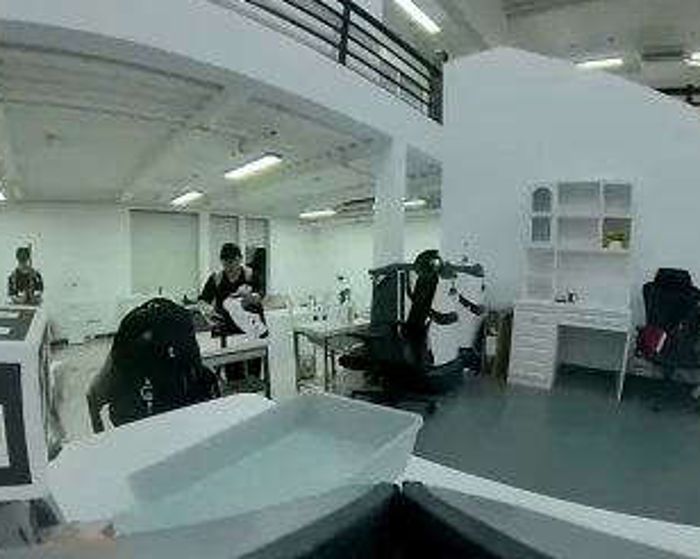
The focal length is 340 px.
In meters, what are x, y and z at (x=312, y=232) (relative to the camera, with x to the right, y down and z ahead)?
(-0.758, -0.937, 6.918)

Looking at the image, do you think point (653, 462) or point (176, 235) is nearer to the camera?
point (653, 462)

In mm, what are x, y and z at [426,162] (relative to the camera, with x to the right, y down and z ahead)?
(904, -1456, 4052)

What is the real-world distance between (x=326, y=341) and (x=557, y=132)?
2.990m

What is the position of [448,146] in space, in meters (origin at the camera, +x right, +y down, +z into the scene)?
(1.094, -1.548, 3.710)

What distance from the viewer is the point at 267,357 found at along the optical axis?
2.529 metres

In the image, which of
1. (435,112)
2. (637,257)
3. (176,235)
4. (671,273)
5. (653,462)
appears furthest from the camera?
(176,235)

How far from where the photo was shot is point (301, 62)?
2.490 m

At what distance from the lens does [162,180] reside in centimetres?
504.3

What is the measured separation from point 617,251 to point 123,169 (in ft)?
20.255

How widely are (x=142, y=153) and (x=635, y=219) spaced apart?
561.5cm

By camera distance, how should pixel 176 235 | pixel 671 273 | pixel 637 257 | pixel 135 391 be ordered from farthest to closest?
pixel 176 235 > pixel 637 257 > pixel 671 273 > pixel 135 391

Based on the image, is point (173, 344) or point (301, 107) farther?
point (301, 107)

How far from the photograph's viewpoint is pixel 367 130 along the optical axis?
10.418 ft

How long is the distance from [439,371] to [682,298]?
214.9 centimetres

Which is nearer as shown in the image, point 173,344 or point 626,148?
point 173,344

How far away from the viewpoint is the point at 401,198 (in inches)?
134.65

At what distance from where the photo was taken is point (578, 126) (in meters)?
2.742

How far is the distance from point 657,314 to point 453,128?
2.885 meters

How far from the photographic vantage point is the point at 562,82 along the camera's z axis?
282.4 centimetres

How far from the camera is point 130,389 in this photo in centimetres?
108.2

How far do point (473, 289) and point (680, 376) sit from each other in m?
2.097

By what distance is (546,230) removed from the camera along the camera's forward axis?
2.912 metres
